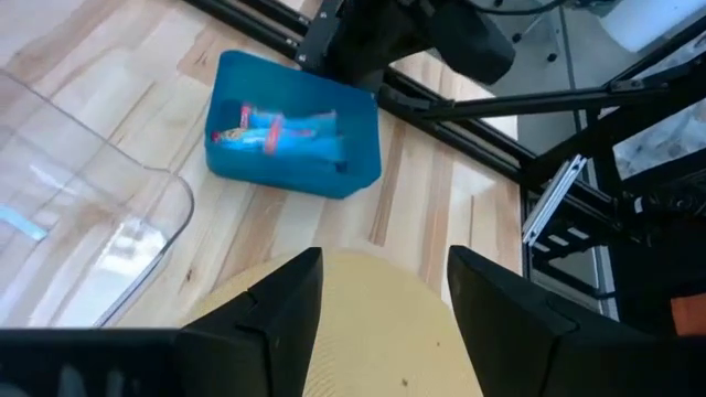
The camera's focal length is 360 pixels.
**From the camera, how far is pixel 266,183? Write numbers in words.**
forty centimetres

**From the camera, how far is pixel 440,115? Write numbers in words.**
fifty-three centimetres

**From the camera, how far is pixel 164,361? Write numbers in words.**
three centimetres

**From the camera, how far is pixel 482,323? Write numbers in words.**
eight centimetres

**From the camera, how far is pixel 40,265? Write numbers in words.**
twenty-nine centimetres

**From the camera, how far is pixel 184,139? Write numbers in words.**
thirty-eight centimetres

